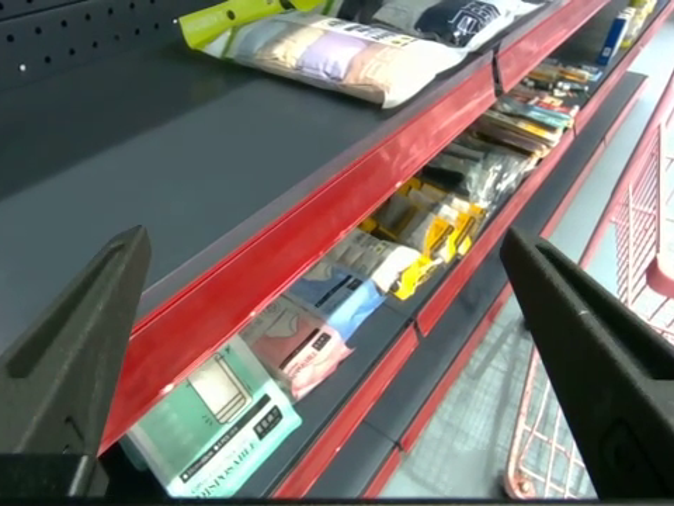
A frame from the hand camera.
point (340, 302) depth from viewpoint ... 71.6cm
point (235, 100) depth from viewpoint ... 37.9cm
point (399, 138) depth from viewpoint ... 34.6cm
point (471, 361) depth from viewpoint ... 127.7cm
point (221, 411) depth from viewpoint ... 54.3cm
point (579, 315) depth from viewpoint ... 9.6cm
